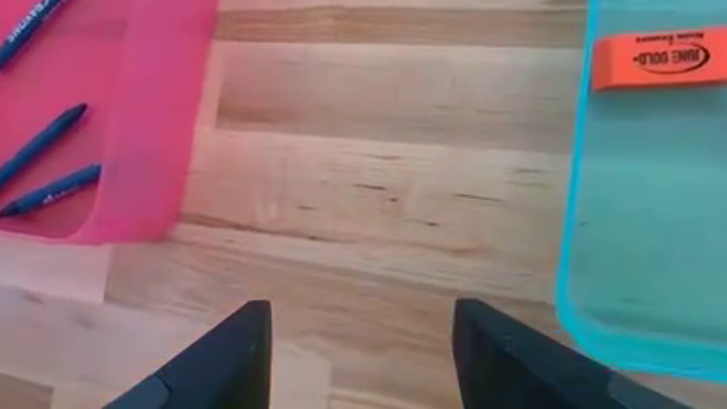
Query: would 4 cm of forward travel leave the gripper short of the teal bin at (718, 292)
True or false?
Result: True
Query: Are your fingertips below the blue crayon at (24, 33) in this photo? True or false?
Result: True
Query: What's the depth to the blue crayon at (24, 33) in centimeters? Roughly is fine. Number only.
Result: 31
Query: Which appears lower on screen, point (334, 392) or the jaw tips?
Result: Point (334, 392)
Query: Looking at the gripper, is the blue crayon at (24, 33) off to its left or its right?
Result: left
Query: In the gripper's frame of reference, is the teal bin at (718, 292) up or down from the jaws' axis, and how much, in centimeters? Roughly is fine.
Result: down: 4
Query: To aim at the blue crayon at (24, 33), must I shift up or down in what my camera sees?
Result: up
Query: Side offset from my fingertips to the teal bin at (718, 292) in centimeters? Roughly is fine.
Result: right: 13
